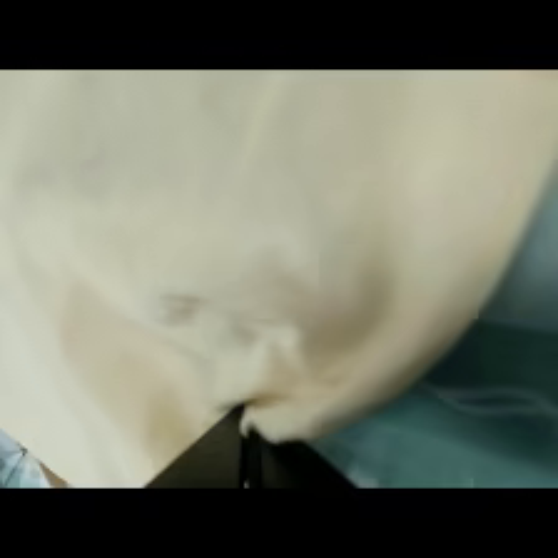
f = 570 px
please estimate depth for the point at (x=217, y=449)
In meters, please. 0.153 metres.
Estimate the camera's range to the point at (x=285, y=444). In meters, please. 0.156 metres.
how far away is the point at (x=282, y=444) from the camera in this shot
In meters, please. 0.157 metres.
what's the real distance the point at (x=217, y=449) to the point at (x=282, y=444)
In meters, please. 0.018 metres.
